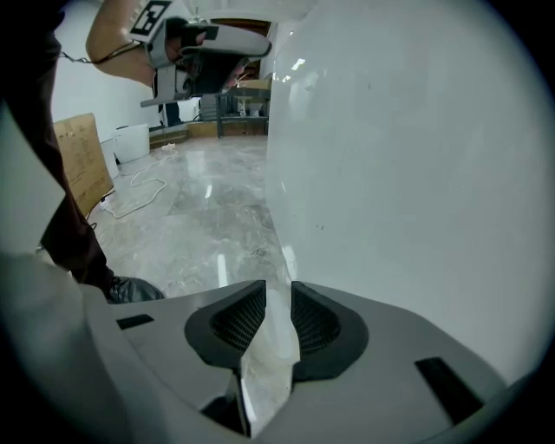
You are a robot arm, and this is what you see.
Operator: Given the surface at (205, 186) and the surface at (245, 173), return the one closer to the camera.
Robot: The surface at (205, 186)
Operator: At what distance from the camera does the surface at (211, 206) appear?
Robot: 55.3 cm
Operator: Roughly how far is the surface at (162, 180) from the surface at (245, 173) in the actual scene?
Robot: 59.3 cm
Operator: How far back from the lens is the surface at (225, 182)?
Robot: 73.6 cm
